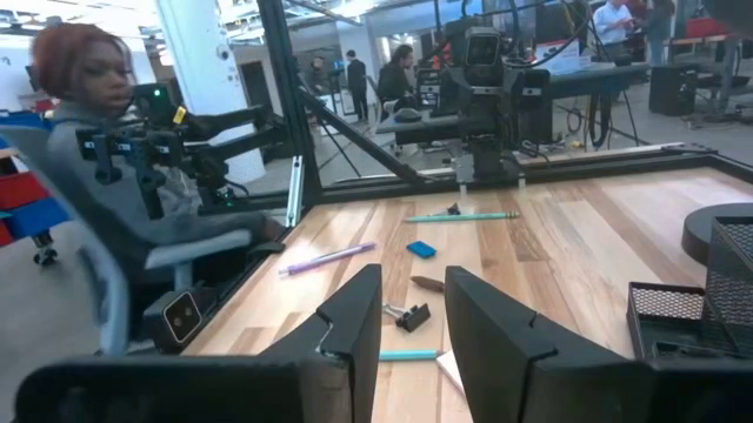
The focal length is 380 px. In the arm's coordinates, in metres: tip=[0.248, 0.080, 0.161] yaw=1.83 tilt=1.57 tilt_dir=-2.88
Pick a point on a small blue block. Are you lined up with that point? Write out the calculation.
Small blue block: pixel (419, 248)
Going straight down, the gripper lands: below the picture
Offset right in the picture ≈ 0.024 m
Offset up in the picture ≈ 0.384 m
Picture right, in the arm's axes = (cos(yaw), sin(yaw)) = (cos(1.83), sin(1.83)) = (-0.256, 0.967)
Picture up, in the arm's axes = (-sin(yaw), cos(yaw)) = (-0.967, -0.256)
Move = offset right · picture right + offset up · picture up = 0.024 · (-0.256, 0.967) + 0.384 · (-0.967, -0.256) = (-0.377, -0.075) m
Target = tip + move = (0.248, 0.080) + (-0.377, -0.075) = (-0.129, 0.005) m
Length of the move = √((-0.377)² + (-0.075)²) = 0.384 m
Lined up (within 0.02 m)? 0.384 ≥ 0.02, so no
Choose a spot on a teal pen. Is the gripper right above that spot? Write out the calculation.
Teal pen: pixel (412, 354)
Going straight down, the gripper lands: below the picture
Offset right in the picture ≈ -0.002 m
Offset up in the picture ≈ 0.180 m
Picture right, in the arm's axes = (cos(yaw), sin(yaw)) = (cos(1.83), sin(1.83)) = (-0.256, 0.967)
Picture up, in the arm's axes = (-sin(yaw), cos(yaw)) = (-0.967, -0.256)
Move = offset right · picture right + offset up · picture up = -0.002 · (-0.256, 0.967) + 0.180 · (-0.967, -0.256) = (-0.174, -0.048) m
Target = tip + move = (0.248, 0.080) + (-0.174, -0.048) = (0.074, 0.032) m
Length of the move = √((-0.174)² + (-0.048)²) = 0.180 m
Lined up (within 0.02 m)? 0.180 ≥ 0.02, so no
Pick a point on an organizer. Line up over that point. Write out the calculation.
Organizer: pixel (688, 322)
Going straight down, the gripper lands: below the picture
Offset right in the picture ≈ 0.234 m
Offset up in the picture ≈ 0.172 m
Picture right, in the arm's axes = (cos(yaw), sin(yaw)) = (cos(1.83), sin(1.83)) = (-0.256, 0.967)
Picture up, in the arm's axes = (-sin(yaw), cos(yaw)) = (-0.967, -0.256)
Move = offset right · picture right + offset up · picture up = 0.234 · (-0.256, 0.967) + 0.172 · (-0.967, -0.256) = (-0.226, 0.182) m
Target = tip + move = (0.248, 0.080) + (-0.226, 0.182) = (0.022, 0.262) m
Length of the move = √((-0.226)² + 0.182²) = 0.290 m
Already lined up (within 0.02 m)? 0.290 ≥ 0.02, so no
